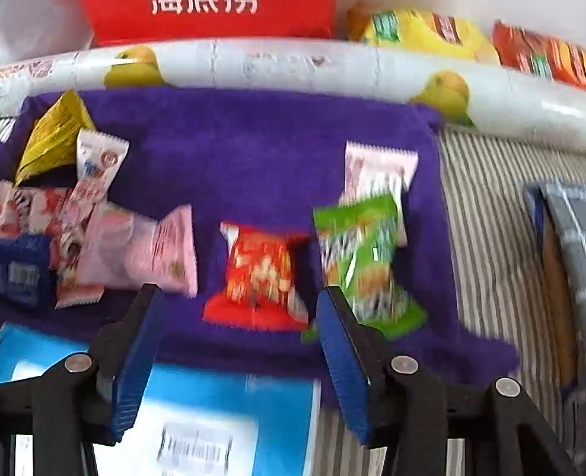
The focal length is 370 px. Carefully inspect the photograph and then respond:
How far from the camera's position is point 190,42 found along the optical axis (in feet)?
0.791

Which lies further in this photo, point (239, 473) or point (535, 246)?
point (535, 246)

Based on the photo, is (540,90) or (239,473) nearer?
(239,473)

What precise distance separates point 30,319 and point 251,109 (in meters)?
0.219

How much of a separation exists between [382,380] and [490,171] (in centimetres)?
27.4

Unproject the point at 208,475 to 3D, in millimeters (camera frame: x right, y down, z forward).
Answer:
(-28, 93, 117)

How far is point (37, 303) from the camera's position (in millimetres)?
190

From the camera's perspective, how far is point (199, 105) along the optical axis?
0.265 meters

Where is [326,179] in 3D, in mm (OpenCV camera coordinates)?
(24, -41, 258)

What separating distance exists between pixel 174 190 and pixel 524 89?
0.995ft

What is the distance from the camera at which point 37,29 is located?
239 mm

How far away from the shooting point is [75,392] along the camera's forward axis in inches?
2.43

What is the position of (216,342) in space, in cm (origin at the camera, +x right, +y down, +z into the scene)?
(-4.2, 6.0, 19.8)

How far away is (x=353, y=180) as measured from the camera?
9.58 inches

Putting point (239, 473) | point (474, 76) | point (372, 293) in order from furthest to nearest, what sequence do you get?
1. point (474, 76)
2. point (372, 293)
3. point (239, 473)

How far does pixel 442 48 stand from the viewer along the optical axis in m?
0.298

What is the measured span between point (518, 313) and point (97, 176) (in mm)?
310

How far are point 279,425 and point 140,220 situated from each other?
0.141 m

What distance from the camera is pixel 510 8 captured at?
1.067 feet

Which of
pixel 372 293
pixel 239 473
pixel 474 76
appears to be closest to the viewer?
pixel 239 473

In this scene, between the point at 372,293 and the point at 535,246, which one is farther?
the point at 535,246

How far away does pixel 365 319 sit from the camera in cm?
18.0

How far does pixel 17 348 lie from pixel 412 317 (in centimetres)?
20.5
